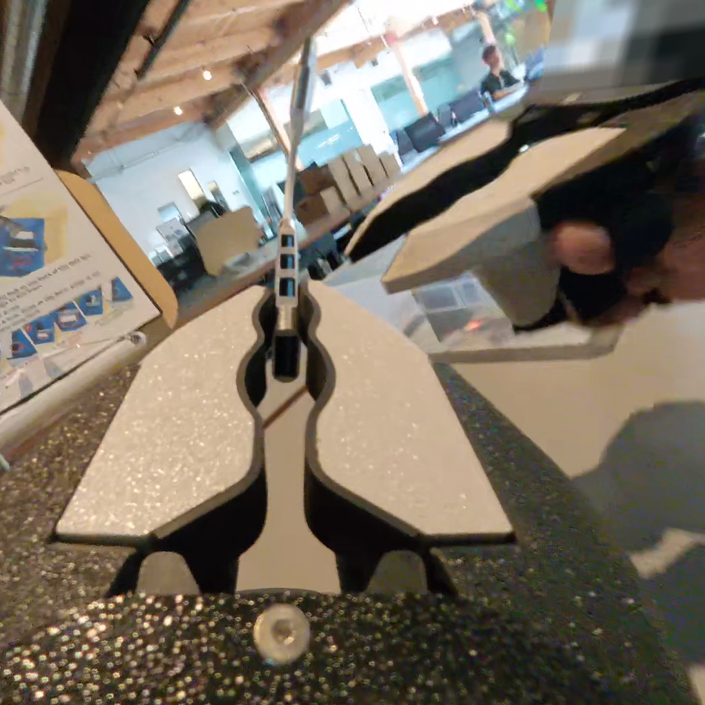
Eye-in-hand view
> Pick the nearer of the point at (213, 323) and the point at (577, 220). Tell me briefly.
The point at (213, 323).
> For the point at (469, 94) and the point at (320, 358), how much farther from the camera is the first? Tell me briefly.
My estimate is 193.5 in.
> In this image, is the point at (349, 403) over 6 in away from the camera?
No
